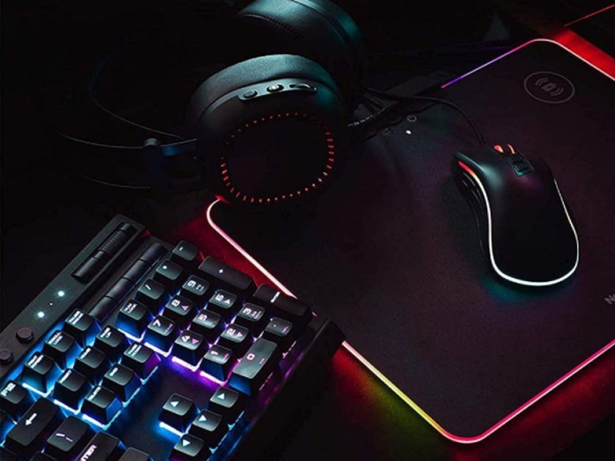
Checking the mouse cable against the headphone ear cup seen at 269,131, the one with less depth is the headphone ear cup.
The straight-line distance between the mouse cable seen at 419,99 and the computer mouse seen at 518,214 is 6 inches.
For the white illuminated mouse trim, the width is 3 inches.
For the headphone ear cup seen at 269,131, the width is 4 inches.
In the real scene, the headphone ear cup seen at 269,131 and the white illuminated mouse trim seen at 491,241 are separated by 7 inches, point to point.
